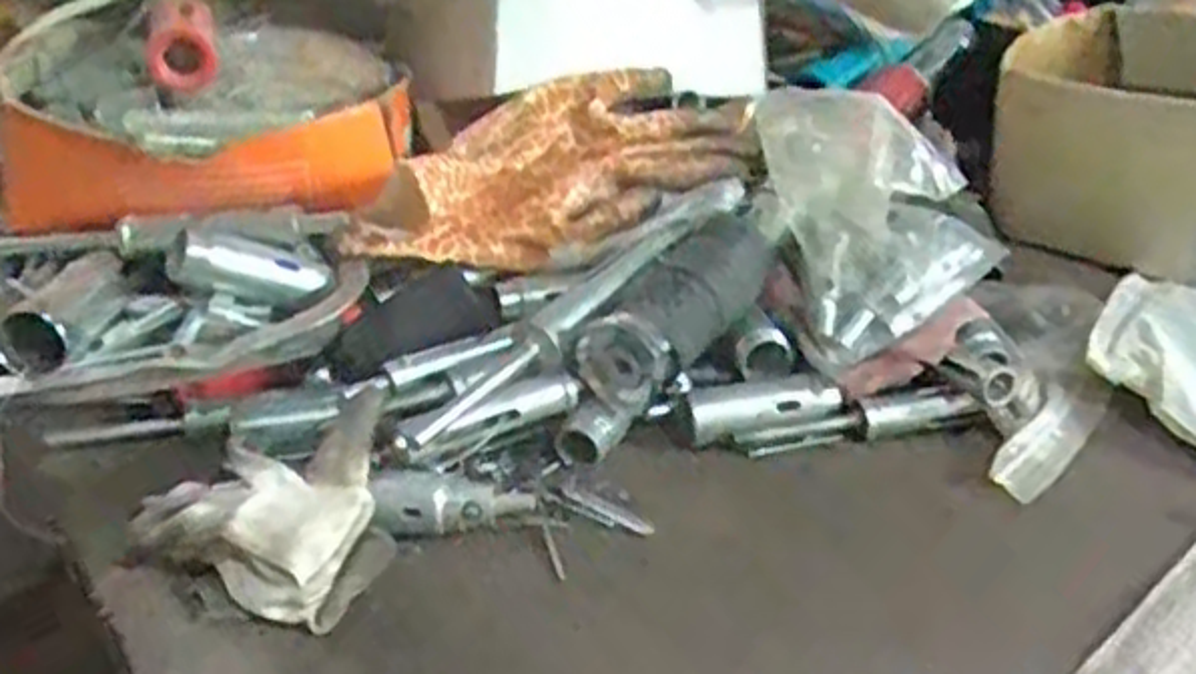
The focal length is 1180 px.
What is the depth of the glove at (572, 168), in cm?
56.5
